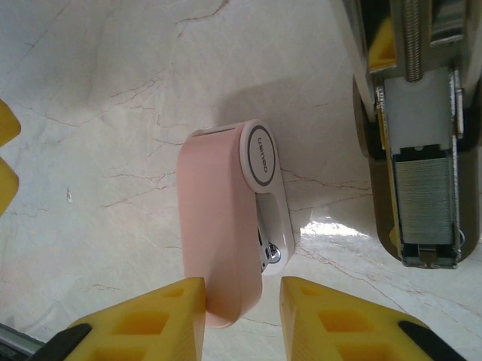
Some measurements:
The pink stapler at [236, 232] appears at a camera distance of 3.6 inches.
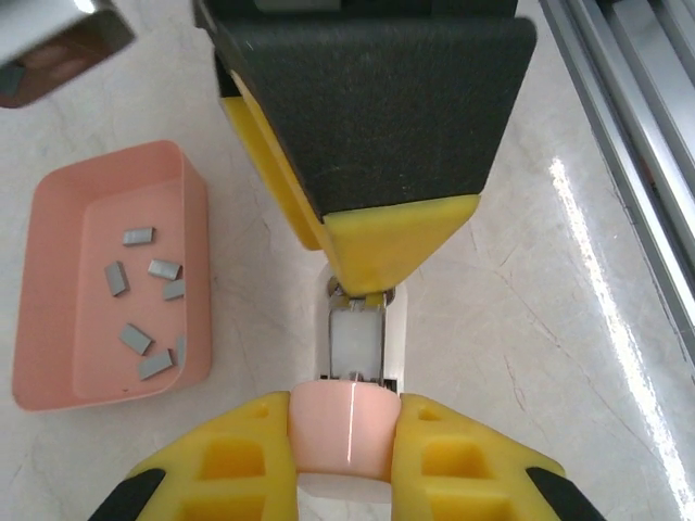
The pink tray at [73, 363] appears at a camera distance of 12.7 inches.
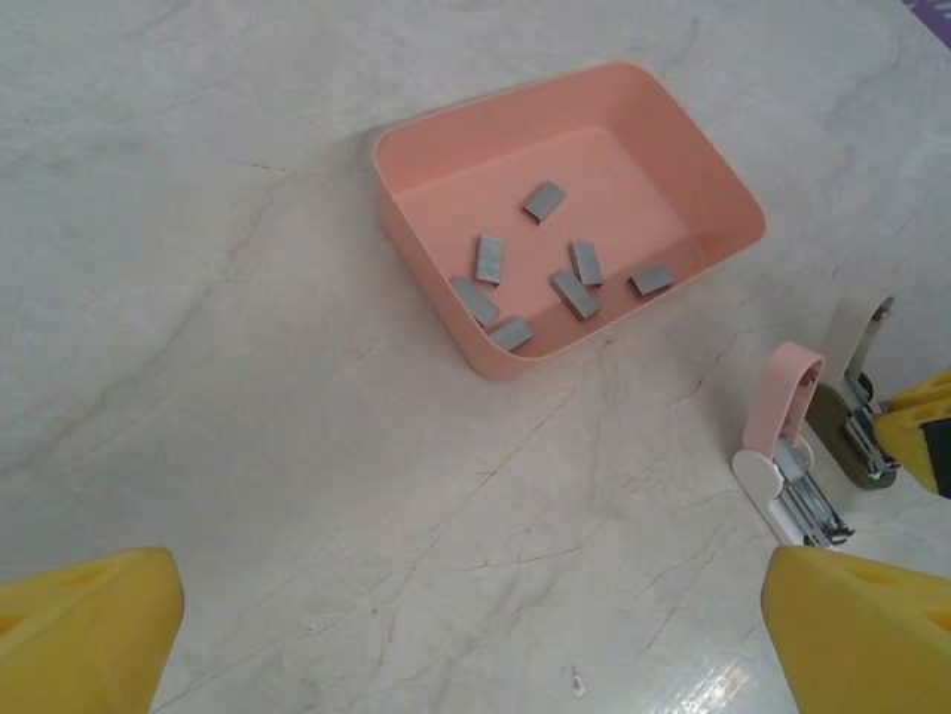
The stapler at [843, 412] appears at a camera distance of 11.8 inches.
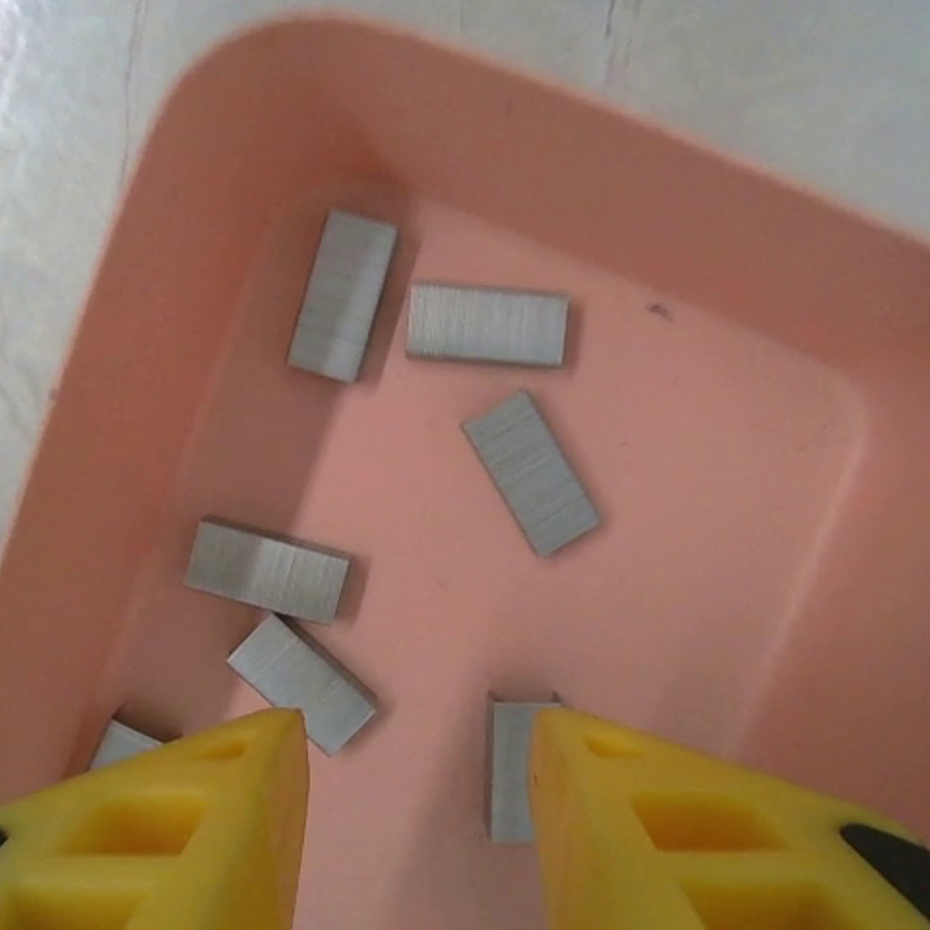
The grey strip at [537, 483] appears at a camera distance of 5.1 inches.
